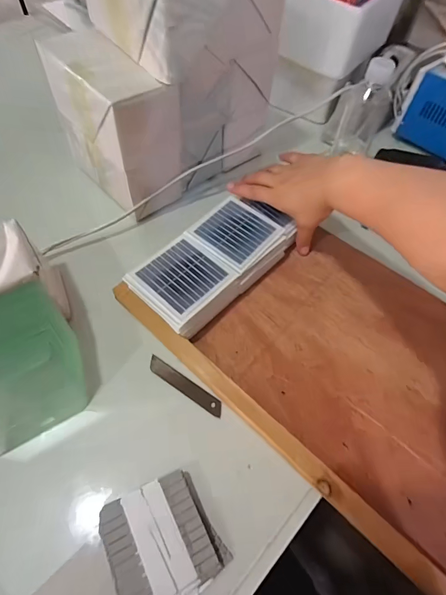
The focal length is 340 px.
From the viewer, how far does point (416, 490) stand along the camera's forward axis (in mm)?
341

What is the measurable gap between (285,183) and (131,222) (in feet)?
0.776

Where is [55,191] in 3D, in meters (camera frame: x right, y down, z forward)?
(-0.456, -0.288, 0.919)

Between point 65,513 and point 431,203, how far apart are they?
42.3cm

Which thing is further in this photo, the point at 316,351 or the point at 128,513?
the point at 316,351

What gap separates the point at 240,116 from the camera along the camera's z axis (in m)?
0.524

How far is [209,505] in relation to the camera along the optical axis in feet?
1.107

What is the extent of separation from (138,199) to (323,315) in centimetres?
30.5

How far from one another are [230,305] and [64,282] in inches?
8.96

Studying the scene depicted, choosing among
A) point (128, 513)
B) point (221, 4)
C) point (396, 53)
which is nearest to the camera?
point (128, 513)

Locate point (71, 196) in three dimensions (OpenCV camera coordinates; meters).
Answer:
(-0.424, -0.283, 0.941)

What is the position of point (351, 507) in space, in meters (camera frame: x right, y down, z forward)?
(0.118, 0.194, 0.317)

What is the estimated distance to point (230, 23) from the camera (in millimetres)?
386

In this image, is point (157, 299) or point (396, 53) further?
point (396, 53)

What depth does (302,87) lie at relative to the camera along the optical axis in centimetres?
68.6

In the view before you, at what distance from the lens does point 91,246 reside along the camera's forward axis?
482mm

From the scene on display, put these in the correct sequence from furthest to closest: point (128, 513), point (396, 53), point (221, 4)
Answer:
point (396, 53) → point (221, 4) → point (128, 513)

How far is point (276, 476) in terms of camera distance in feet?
1.142

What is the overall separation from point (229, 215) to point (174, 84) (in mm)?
166

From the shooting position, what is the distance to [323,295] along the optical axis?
1.502 feet

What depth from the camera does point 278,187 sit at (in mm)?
455

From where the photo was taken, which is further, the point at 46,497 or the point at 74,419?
the point at 74,419

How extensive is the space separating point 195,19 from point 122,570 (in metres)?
0.523
